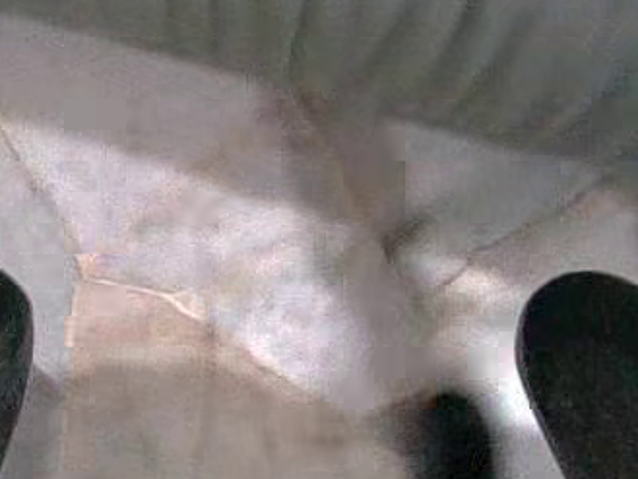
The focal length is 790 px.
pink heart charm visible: no
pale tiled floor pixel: <181, 373>
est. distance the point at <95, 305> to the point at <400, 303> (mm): 266
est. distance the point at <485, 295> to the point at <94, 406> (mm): 350
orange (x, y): orange not found
